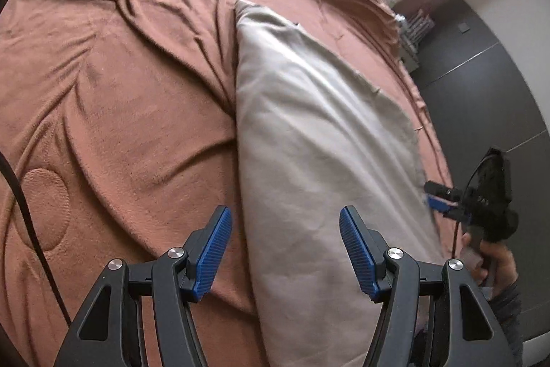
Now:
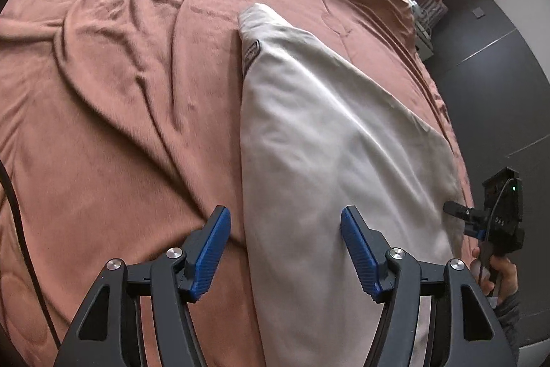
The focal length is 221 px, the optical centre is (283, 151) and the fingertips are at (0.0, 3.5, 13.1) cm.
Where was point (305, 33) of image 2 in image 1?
[304, 32]
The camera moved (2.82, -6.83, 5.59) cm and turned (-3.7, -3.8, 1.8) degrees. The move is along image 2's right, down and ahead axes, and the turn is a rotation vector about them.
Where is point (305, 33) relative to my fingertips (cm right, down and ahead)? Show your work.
Same point in image 1: (304, 32)
Lens distortion: too large to triangulate
Estimated depth ~ 17.0 cm
Right of the camera ~ 1.9 cm
Down from the camera ~ -10.2 cm
Offset = (right, down, depth) - fingertips = (1.9, -10.2, 17.0) - (0.0, 3.5, 13.1) = (1.9, -13.7, 3.9) cm
Would closing now pinch that exact spot? no
